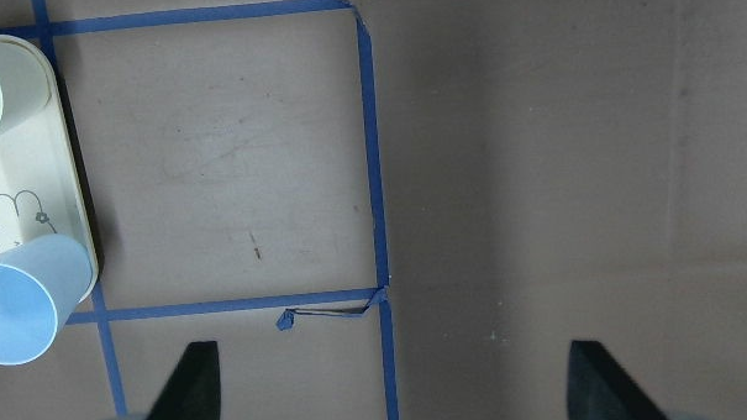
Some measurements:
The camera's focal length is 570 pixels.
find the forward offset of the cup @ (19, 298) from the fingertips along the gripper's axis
Estimated 279 mm.
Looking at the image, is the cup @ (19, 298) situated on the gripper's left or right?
Going by the photo, left.
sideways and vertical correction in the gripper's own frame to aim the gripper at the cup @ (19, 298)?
Move 280 mm left and 94 mm down.
